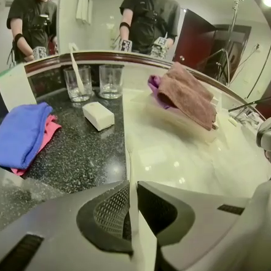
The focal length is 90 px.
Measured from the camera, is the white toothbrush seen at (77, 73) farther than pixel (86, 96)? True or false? False
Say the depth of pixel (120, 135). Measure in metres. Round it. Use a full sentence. The range from the camera to pixel (120, 135) is 0.19 metres.
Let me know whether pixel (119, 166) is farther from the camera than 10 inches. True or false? False
